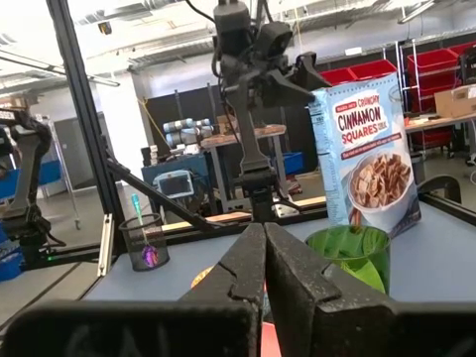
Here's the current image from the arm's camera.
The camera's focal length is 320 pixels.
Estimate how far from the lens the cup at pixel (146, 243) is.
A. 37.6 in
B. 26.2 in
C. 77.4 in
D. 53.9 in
B
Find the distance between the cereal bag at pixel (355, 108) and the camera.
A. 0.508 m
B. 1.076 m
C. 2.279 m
A
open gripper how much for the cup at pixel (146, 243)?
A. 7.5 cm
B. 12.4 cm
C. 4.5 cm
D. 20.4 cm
A
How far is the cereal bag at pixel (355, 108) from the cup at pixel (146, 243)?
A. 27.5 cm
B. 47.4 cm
B
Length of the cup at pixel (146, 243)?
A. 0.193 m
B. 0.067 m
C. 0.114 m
C
